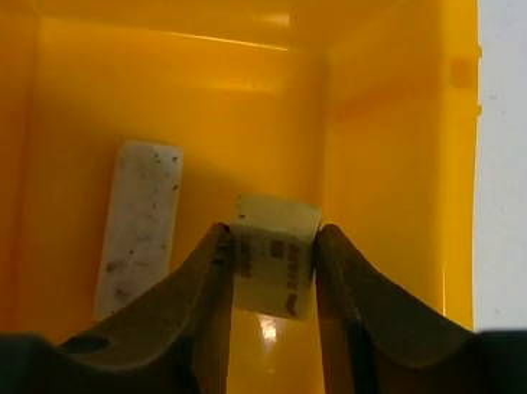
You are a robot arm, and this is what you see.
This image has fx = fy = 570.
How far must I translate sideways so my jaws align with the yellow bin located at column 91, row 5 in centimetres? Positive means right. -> -5.2
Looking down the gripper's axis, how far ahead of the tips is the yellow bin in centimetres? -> 5.7
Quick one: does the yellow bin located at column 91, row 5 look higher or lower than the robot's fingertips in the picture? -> higher
